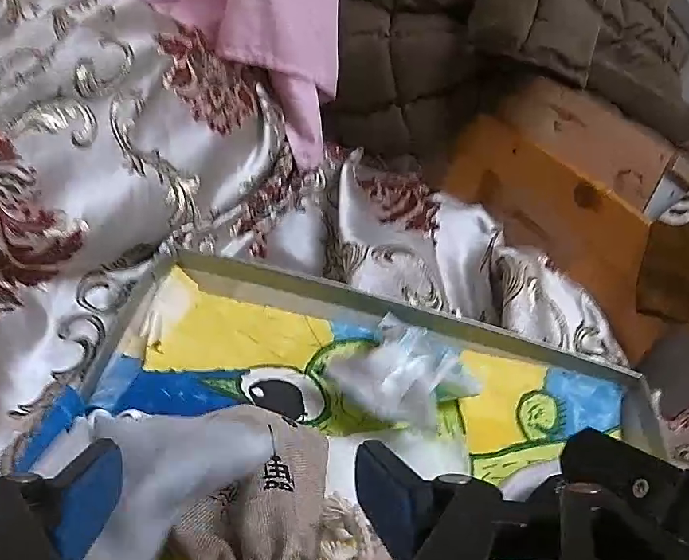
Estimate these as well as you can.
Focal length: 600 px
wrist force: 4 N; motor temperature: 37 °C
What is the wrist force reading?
4 N
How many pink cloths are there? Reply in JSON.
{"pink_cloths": 1}
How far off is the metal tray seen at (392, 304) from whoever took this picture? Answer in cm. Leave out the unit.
40
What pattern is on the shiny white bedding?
It has dark red floral motifs and silvery-beige scrolls.
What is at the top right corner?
It is a brown quilted fabric item, like a padded jacket or blanket.
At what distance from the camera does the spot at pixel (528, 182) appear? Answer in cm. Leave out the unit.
62
